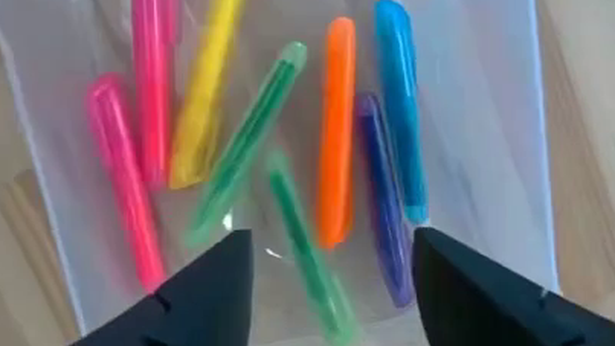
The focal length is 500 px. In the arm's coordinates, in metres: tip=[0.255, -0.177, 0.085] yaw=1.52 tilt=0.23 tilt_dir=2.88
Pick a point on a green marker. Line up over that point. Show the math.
Green marker: at (229, 171)
Going straight down, the gripper lands at: (305, 179)
Offset right in the image ~ -0.030 m
Offset up in the image ~ 0.004 m
Image right, in the arm's axes = (cos(yaw), sin(yaw)) = (cos(1.52), sin(1.52)) = (0.051, 0.999)
Image up, in the arm's axes = (-sin(yaw), cos(yaw)) = (-0.999, 0.051)
Move = offset right * image right + offset up * image up = -0.030 * (0.051, 0.999) + 0.004 * (-0.999, 0.051) = (-0.006, -0.030) m
New position = tip + move = (0.255, -0.177) + (-0.006, -0.030) = (0.249, -0.207) m
Length of the move = sqrt((-0.006)**2 + (-0.030)**2) = 0.031 m
Lined up before the move (within 0.02 m)? 0.031 >= 0.02, so no
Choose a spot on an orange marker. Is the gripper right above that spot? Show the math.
Orange marker: at (334, 198)
Going straight down, the gripper lands at: (305, 179)
Offset right in the image ~ 0.011 m
Offset up in the image ~ -0.006 m
Image right, in the arm's axes = (cos(yaw), sin(yaw)) = (cos(1.52), sin(1.52)) = (0.051, 0.999)
Image up, in the arm's axes = (-sin(yaw), cos(yaw)) = (-0.999, 0.051)
Move = offset right * image right + offset up * image up = 0.011 * (0.051, 0.999) + (-0.006) * (-0.999, 0.051) = (0.007, 0.011) m
New position = tip + move = (0.255, -0.177) + (0.007, 0.011) = (0.262, -0.166) m
Length of the move = sqrt(0.007**2 + 0.011**2) = 0.013 m
Lined up (within 0.02 m)? 0.013 < 0.02, so yes
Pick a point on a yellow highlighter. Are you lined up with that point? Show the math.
Yellow highlighter: at (199, 119)
Going straight down, the gripper lands at: (305, 179)
Offset right in the image ~ -0.041 m
Offset up in the image ~ 0.025 m
Image right, in the arm's axes = (cos(yaw), sin(yaw)) = (cos(1.52), sin(1.52)) = (0.051, 0.999)
Image up, in the arm's axes = (-sin(yaw), cos(yaw)) = (-0.999, 0.051)
Move = offset right * image right + offset up * image up = -0.041 * (0.051, 0.999) + 0.025 * (-0.999, 0.051) = (-0.027, -0.040) m
New position = tip + move = (0.255, -0.177) + (-0.027, -0.040) = (0.228, -0.217) m
Length of the move = sqrt((-0.027)**2 + (-0.040)**2) = 0.048 m
Lined up (within 0.02 m)? 0.048 >= 0.02, so no
